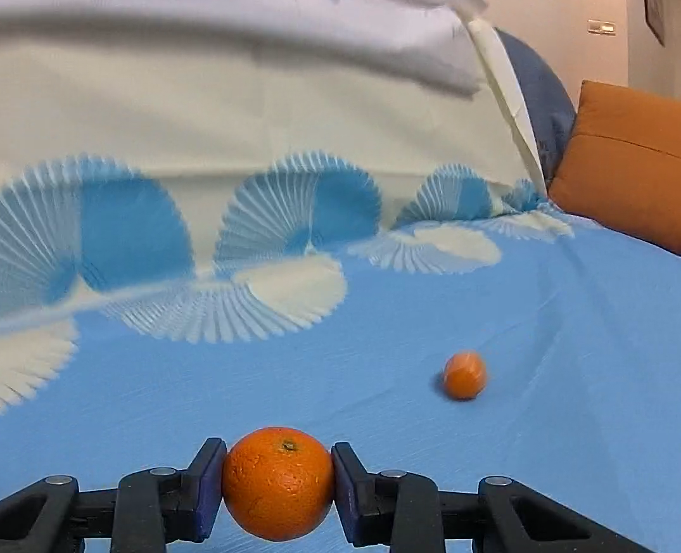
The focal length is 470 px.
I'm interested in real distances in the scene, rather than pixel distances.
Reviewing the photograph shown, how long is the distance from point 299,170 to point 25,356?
39.7cm

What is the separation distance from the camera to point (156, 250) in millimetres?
499

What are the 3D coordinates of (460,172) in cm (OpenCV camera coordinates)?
(21.7, -18.8, 81.7)

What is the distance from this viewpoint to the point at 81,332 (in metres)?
0.391

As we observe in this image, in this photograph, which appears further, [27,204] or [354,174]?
[354,174]

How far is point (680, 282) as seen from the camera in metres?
0.646

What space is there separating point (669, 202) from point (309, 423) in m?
0.980

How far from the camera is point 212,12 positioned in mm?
491

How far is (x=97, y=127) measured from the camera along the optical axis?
438 millimetres

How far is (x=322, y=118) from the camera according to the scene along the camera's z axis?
62.5cm

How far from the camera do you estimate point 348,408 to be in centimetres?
32.2

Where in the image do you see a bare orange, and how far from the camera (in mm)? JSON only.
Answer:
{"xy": [278, 483], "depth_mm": 114}

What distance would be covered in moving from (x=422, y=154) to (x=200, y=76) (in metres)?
0.387

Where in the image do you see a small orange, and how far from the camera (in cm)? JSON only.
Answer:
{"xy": [465, 375], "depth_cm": 34.1}

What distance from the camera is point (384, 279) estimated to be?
551 millimetres

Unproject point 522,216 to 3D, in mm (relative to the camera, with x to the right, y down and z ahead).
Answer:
(377, -131, 923)

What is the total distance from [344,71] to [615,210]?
70.0 cm

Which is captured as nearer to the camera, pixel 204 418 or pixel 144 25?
pixel 204 418

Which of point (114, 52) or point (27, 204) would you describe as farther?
point (114, 52)
